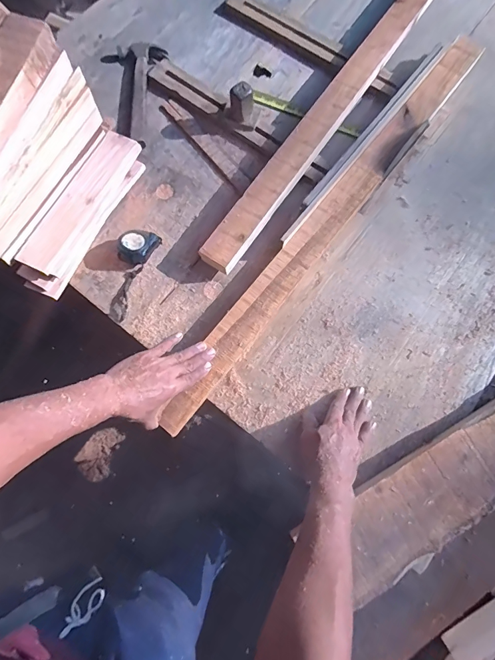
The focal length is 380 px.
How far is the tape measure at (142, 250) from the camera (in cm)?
67.0
